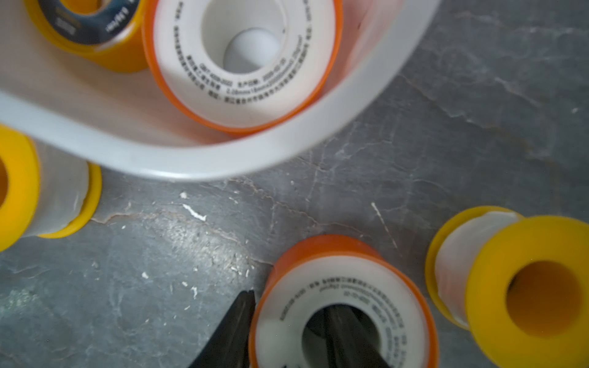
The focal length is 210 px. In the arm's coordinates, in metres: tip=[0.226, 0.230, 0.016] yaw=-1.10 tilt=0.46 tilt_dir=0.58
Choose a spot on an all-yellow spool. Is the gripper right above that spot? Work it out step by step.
All-yellow spool: at (119, 55)
Going straight down, the gripper lands at: (289, 300)
Error right in the picture ≈ -0.074 m
Error up in the picture ≈ 0.102 m
Picture right, in the arm's axes = (cos(yaw), sin(yaw)) = (cos(-1.10), sin(-1.10)) = (0.454, -0.891)
Picture up, in the arm's axes = (-sin(yaw), cos(yaw)) = (0.891, 0.454)
Move = error right × picture right + error up × picture up = -0.074 × (0.454, -0.891) + 0.102 × (0.891, 0.454) = (0.057, 0.112) m
New position = tip + move = (0.226, 0.230) + (0.057, 0.112) = (0.283, 0.342) m
Length of the move = √(0.057² + 0.112²) = 0.126 m
Lined up (within 0.02 m)? 0.126 ≥ 0.02, so no
